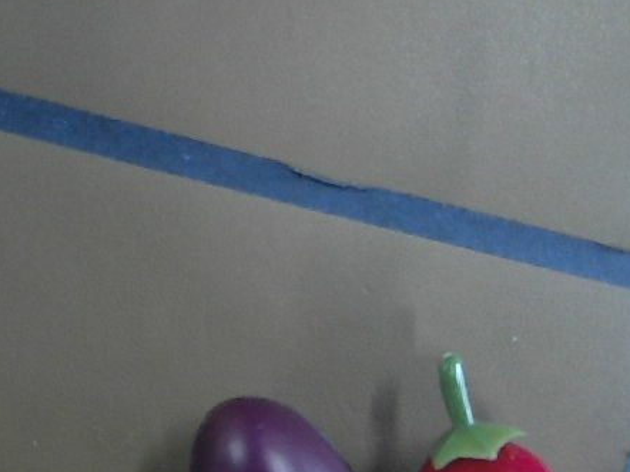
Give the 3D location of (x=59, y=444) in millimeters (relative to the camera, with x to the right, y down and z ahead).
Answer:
(-62, 50, 155)

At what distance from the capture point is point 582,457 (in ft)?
0.58

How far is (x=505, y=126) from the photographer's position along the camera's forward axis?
0.18 metres

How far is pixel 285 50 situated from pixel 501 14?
58mm

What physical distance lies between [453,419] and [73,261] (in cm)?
10.2

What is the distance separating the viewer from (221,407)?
0.15 m

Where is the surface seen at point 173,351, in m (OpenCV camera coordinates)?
(-0.035, 0.029, 0.161)

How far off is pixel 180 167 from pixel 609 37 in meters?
0.12

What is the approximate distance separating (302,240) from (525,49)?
0.256 ft

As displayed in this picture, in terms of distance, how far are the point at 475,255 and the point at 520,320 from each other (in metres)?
0.02

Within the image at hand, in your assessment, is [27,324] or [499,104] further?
[499,104]

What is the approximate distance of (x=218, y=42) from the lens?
169 millimetres

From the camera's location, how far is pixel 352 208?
17.1 cm

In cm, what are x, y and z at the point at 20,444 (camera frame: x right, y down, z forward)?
(-7.1, 5.0, 15.4)

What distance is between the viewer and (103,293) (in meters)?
0.16

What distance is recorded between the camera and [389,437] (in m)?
0.17

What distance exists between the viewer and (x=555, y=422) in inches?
6.90

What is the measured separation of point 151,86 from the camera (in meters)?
0.17

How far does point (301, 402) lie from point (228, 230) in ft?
0.15
